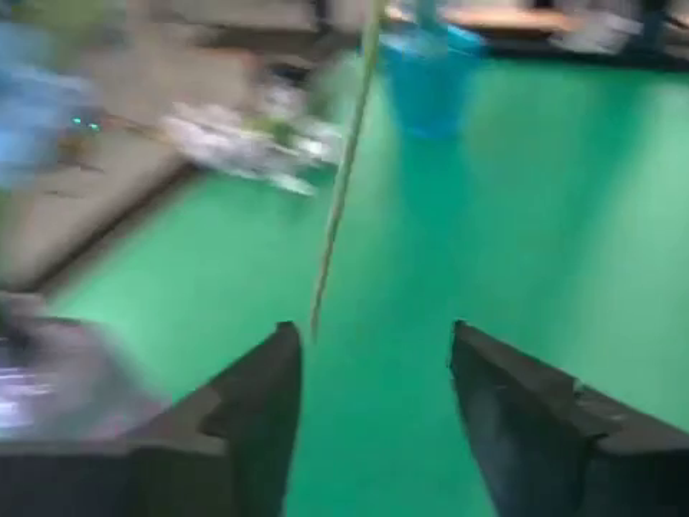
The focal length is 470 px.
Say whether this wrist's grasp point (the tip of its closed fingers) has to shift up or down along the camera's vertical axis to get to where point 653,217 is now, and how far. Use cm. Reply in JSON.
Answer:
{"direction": "up", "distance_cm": 5.1}

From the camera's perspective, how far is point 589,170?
40.0 centimetres

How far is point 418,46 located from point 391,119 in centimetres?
10.0

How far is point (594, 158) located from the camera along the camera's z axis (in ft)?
1.348

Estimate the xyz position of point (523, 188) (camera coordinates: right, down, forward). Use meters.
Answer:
(0.150, -0.058, 0.393)

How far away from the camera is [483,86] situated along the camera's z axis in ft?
1.726

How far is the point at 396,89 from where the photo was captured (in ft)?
1.445

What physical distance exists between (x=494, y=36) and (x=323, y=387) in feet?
1.706

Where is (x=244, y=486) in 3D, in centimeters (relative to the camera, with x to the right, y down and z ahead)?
(-1.4, 3.1, 6.3)

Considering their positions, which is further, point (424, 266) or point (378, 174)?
point (378, 174)

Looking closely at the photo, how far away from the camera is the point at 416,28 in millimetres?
407

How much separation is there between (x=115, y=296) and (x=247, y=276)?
10.4 cm

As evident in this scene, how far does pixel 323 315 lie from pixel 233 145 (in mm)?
218

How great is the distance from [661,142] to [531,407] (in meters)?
0.447

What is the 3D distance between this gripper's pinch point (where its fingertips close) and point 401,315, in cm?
20.6

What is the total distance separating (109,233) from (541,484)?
42.5 centimetres

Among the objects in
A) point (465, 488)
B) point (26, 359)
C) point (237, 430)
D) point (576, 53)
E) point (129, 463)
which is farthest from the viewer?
point (576, 53)

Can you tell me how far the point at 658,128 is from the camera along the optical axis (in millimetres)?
433

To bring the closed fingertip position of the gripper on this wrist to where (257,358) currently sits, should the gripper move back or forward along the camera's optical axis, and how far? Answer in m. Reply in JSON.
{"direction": "back", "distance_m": 0.025}

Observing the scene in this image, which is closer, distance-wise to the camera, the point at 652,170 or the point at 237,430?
the point at 237,430

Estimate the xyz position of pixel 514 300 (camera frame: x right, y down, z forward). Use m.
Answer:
(0.113, 0.028, 0.311)

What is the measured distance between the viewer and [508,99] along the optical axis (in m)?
0.501

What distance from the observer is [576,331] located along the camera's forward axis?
0.948 ft

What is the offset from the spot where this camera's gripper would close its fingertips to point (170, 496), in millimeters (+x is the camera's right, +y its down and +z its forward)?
(-24, 1, -69)

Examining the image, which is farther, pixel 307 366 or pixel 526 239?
pixel 526 239

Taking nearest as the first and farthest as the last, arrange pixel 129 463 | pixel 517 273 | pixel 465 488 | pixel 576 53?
pixel 129 463
pixel 465 488
pixel 517 273
pixel 576 53

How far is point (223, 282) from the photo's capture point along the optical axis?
0.354 meters
